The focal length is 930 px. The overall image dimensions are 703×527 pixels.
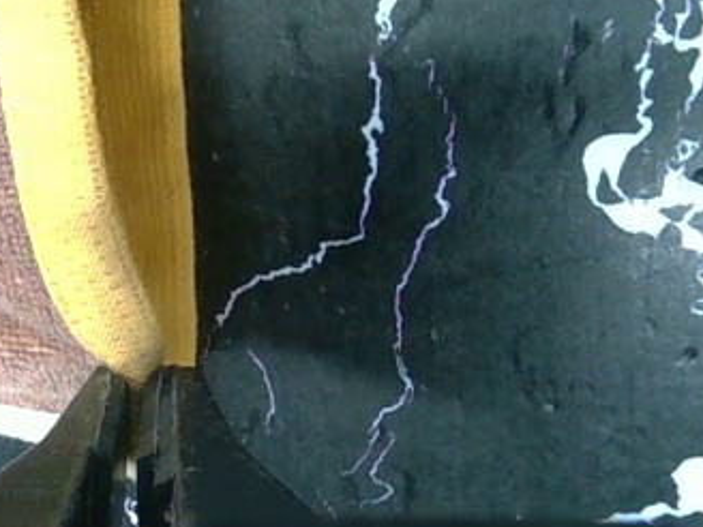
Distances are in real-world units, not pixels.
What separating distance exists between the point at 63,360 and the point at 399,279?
6.1cm

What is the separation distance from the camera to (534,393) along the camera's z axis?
0.537 feet

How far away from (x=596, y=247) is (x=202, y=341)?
70mm

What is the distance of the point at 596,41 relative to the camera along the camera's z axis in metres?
0.140

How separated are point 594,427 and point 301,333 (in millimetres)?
52

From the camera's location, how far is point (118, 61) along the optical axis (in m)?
0.136

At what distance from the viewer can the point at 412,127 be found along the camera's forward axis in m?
0.149

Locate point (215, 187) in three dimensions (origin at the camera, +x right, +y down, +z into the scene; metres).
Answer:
(-0.024, -0.013, 0.159)

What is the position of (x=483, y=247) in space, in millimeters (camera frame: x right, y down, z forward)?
(20, -3, 155)

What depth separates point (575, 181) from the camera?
0.148 meters

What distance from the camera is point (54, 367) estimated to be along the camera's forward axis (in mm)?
163

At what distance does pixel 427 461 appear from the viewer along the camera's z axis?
0.173 m

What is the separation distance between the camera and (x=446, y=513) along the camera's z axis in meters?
0.177

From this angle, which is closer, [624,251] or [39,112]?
[39,112]

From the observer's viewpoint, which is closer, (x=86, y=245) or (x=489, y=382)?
(x=86, y=245)

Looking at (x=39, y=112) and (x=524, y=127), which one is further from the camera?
(x=524, y=127)

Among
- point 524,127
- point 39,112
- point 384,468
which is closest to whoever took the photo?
point 39,112

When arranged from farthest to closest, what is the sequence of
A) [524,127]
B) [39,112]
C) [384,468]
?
[384,468]
[524,127]
[39,112]

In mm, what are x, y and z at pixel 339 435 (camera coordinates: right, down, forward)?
(-3, 32, 174)

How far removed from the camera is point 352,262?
0.526ft

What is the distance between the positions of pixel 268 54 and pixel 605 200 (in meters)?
0.056

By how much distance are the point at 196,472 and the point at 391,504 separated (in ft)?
0.296

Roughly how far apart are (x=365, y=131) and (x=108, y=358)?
54mm
